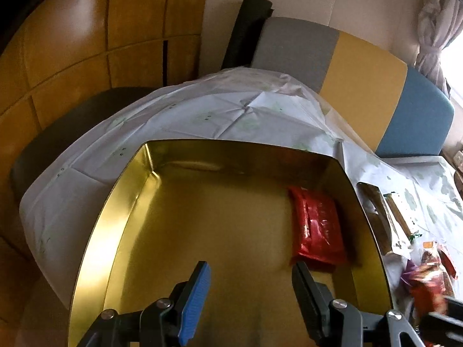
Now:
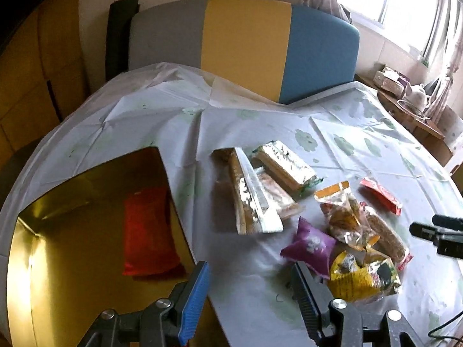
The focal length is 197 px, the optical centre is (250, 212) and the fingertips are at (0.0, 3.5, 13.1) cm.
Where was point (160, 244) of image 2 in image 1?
[333, 242]
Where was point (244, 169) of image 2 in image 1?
[387, 208]
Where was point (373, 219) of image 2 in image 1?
[445, 275]
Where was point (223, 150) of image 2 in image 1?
[368, 185]
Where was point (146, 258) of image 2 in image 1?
[320, 249]
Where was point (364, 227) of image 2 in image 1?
[440, 278]
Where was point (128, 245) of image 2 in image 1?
[305, 231]
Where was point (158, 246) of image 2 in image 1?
[331, 242]
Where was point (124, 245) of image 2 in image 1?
[297, 228]
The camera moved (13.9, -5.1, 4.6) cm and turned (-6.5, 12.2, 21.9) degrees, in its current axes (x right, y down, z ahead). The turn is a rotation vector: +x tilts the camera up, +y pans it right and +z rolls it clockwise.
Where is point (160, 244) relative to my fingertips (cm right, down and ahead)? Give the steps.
Match in image 1: (333, 242)
Lens distortion: too large to triangulate
Depth ~ 17.9 cm
Right of the camera ~ -8.9 cm
Down from the camera ~ 3.2 cm
From the fingertips = (right, down, depth) - fingertips = (-8.9, 3.2, 17.9) - (0.0, 3.5, 13.1) = (-8.9, -0.3, 4.8) cm
Would the fingertips close on that exact spot? no
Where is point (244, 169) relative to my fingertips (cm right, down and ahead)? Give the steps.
Match in image 1: (387, 208)
Lens distortion: too large to triangulate
Depth ~ 23.6 cm
Right of the camera = (x - centre x) * depth / focal length = (244 - 250) * 23.6 / 197 = -0.7 cm
Down from the camera = (y - centre y) * depth / focal length = (169 - 212) * 23.6 / 197 = -5.2 cm
From the fingertips = (right, down, depth) - fingertips = (-0.7, -5.2, 23.6) - (0.0, 3.5, 13.1) = (-0.7, -8.7, 10.5) cm
Would the fingertips close on that exact spot? no
